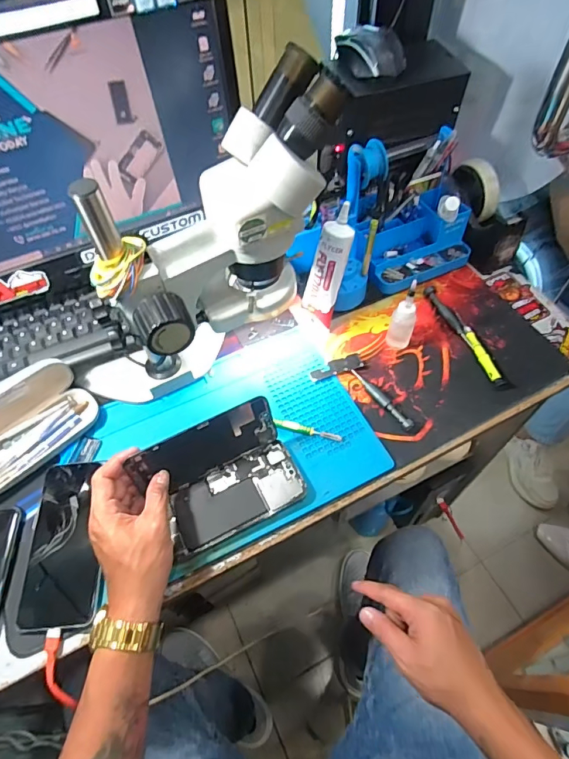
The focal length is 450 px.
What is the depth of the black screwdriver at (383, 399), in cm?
54.7
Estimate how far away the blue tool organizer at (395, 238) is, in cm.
61.0
